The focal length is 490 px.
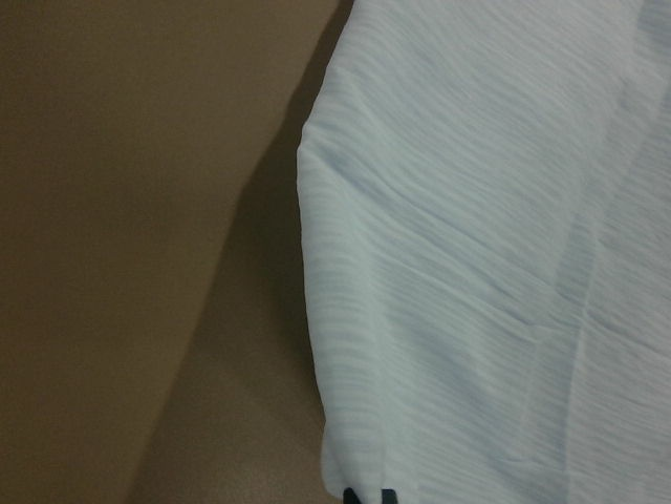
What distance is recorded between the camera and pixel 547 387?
26.5cm

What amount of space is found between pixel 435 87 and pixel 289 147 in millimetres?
81

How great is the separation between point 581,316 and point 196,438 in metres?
0.212

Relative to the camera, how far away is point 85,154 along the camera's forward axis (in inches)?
7.72

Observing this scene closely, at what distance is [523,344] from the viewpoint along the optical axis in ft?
0.852

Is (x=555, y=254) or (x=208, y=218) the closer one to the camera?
(x=208, y=218)

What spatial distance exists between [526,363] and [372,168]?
0.133m

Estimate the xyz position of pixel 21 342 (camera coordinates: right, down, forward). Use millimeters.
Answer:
(-123, 34, 191)

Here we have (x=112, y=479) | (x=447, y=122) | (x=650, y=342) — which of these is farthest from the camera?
(x=650, y=342)

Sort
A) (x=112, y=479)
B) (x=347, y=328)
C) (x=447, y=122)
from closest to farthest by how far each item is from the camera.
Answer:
(x=347, y=328) → (x=112, y=479) → (x=447, y=122)

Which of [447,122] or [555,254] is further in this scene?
[555,254]

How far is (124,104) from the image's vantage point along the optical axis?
0.200m

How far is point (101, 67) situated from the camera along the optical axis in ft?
0.647

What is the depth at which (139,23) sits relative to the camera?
0.659 feet

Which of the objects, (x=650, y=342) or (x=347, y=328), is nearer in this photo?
(x=347, y=328)

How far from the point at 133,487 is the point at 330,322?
113mm

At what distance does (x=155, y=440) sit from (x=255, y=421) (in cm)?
4.2

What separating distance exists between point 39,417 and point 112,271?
0.210 ft

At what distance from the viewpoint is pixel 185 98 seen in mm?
207

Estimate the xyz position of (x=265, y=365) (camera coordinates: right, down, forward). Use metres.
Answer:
(-0.032, 0.050, 0.220)

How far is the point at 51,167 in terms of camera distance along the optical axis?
0.632 ft

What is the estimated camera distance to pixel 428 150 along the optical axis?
241mm

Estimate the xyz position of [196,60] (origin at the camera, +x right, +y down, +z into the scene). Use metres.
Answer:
(-0.059, -0.083, 0.208)
